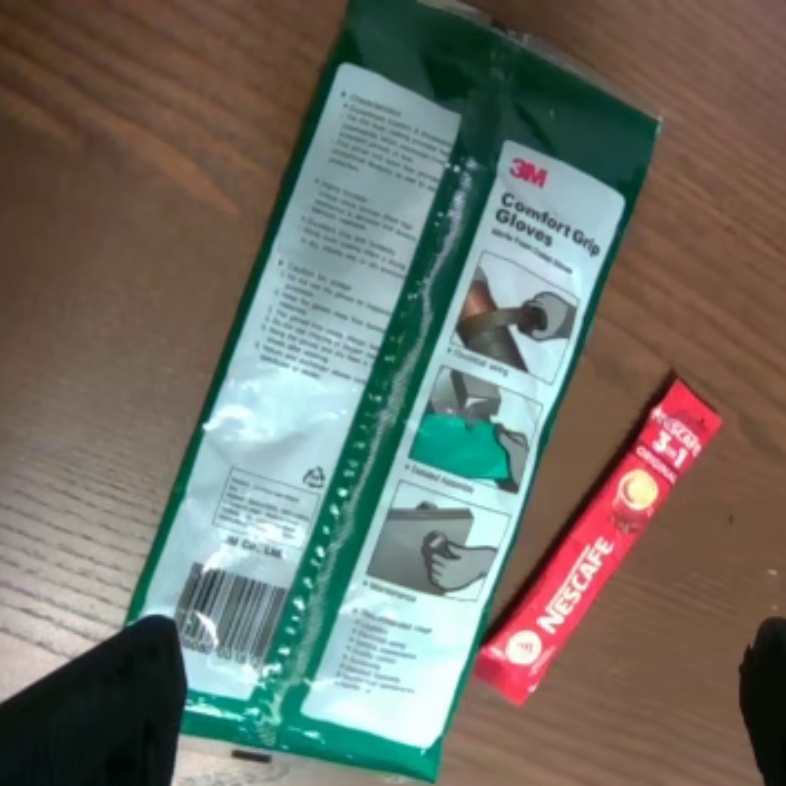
If the gripper sweeps from the far right of the camera view to the far left, does it pass the barcode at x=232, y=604 before or after passing its current position?
after
If a push sent the green packet at x=459, y=192 sliding away from the barcode, which direction would it head from the camera's viewpoint, right or left?
right
